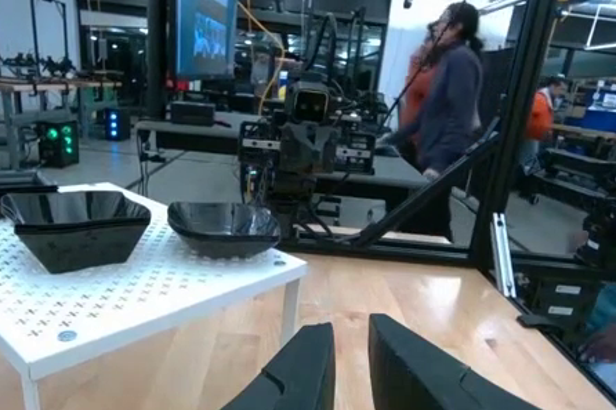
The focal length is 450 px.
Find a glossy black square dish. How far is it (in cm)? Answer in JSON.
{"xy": [227, 231], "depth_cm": 36.0}
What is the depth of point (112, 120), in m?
3.94
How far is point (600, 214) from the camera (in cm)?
86.7
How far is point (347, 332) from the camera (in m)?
0.54
